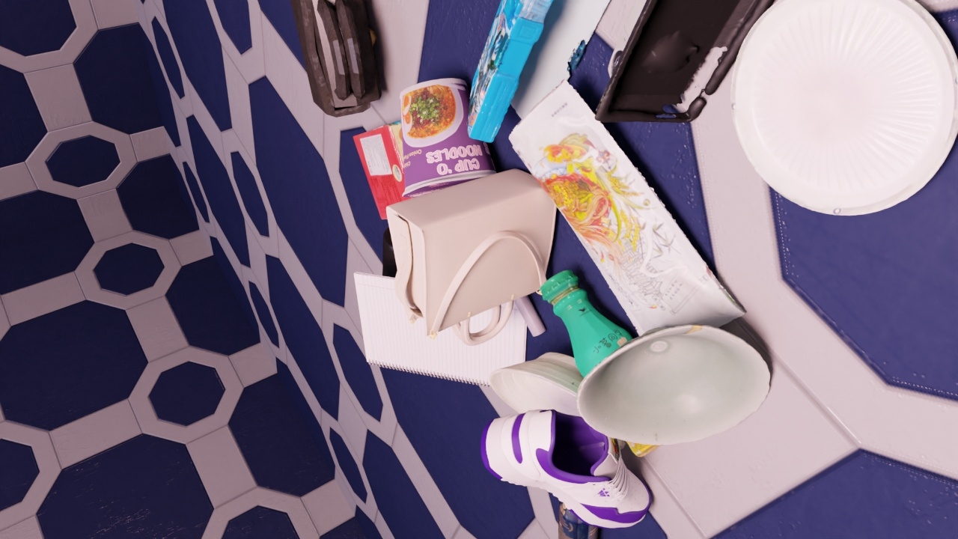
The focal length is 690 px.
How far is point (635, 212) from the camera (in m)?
0.646
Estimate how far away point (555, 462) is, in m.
0.723
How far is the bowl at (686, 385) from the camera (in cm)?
63.9
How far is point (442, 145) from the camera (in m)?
0.765
